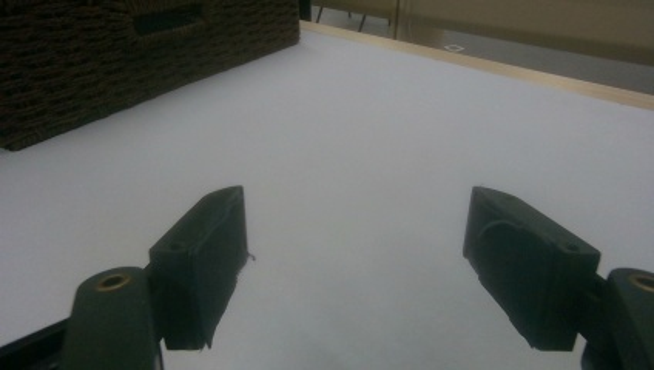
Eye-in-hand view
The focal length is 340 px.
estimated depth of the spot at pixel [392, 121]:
333 mm
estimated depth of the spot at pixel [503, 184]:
243 mm
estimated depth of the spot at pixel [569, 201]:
223 mm
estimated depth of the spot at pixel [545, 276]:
70 mm
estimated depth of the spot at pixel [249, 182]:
281 mm
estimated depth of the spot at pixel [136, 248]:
218 mm
